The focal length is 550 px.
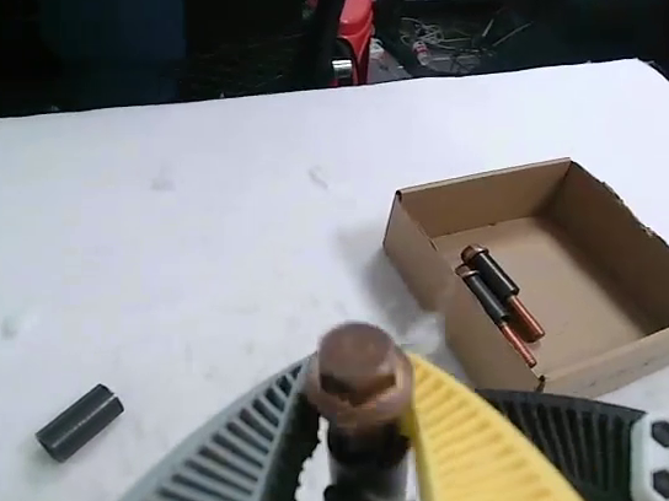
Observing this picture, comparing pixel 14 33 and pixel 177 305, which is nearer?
pixel 177 305

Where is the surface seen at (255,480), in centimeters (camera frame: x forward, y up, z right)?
(9.0, -3.7, -1.3)

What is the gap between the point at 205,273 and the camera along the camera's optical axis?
1.179 ft

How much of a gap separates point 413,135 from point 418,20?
8.098 ft

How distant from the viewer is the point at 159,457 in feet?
0.894

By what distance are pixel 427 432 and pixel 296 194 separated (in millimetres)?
338

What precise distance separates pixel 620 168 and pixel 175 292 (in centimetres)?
41.1

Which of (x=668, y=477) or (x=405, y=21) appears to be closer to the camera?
(x=668, y=477)

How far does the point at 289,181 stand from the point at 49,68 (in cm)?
25.6

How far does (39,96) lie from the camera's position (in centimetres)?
55.5

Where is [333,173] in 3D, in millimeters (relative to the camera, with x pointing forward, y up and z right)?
(450, 62, 0)

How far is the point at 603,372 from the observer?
0.290 meters

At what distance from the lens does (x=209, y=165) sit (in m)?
0.439

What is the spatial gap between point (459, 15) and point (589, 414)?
2.964 metres

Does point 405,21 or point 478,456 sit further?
point 405,21

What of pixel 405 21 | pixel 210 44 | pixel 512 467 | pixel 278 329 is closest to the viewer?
pixel 512 467

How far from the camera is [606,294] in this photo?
388 millimetres

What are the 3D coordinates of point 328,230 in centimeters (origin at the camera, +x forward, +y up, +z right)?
(40.1, 1.5, -0.4)

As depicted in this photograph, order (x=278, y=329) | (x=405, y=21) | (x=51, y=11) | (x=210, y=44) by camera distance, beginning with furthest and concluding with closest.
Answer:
(x=405, y=21) > (x=210, y=44) > (x=51, y=11) > (x=278, y=329)

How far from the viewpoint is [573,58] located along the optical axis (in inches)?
65.63

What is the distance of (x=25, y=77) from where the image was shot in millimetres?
570

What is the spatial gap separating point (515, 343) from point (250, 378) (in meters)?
0.161

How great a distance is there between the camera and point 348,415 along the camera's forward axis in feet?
0.364
